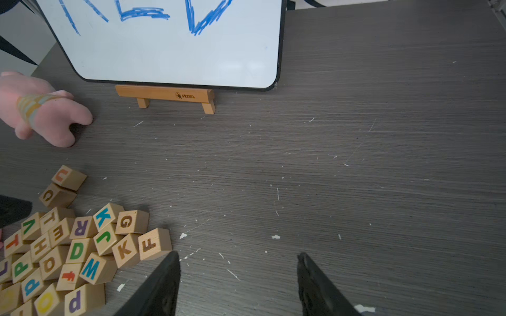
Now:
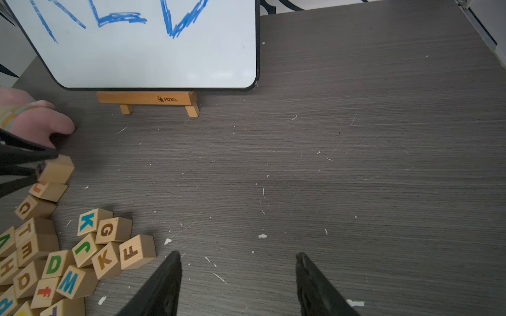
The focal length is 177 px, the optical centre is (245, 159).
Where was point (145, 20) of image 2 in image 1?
[168, 16]
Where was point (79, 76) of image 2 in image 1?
[99, 68]
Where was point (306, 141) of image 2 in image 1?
[322, 144]
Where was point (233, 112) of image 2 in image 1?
[249, 110]
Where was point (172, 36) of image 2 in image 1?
[194, 33]
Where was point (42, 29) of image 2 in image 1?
[65, 21]
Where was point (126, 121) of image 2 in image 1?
[143, 114]
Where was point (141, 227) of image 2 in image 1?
[158, 220]
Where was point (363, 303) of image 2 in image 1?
[374, 309]
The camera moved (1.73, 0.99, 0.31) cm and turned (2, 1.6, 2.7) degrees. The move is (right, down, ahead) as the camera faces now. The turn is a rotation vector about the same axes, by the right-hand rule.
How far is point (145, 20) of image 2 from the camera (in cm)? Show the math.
Match in image 1: (168, 16)
Lens distortion: small, but non-square pixels can throw off triangulation
Depth ≈ 26.0 cm
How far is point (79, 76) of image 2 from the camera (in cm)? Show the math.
Match in image 1: (99, 68)
Lens distortion: small, but non-square pixels can throw off triangulation
Depth ≈ 35.1 cm
